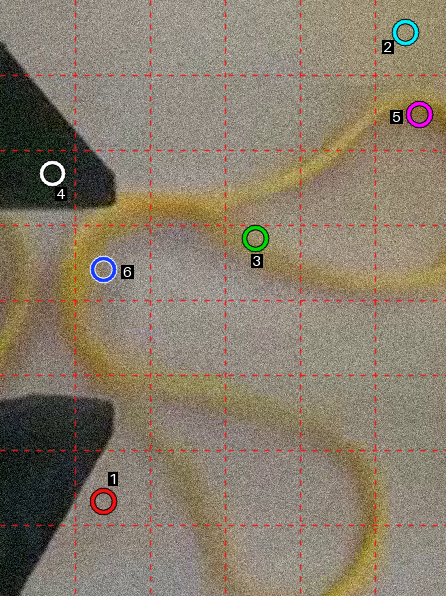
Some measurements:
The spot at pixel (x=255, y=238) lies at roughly 15 centimeters from the camera.
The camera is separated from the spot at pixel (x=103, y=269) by 14 centimeters.
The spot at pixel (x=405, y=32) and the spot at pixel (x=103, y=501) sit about 9 centimeters from each other.
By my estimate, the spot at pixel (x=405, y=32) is 16 centimeters from the camera.
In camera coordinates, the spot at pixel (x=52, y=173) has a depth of 9 centimeters.
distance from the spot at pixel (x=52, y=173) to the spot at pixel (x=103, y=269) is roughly 6 centimeters
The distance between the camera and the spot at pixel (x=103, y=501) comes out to 15 centimeters.
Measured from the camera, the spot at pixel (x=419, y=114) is 16 centimeters away.
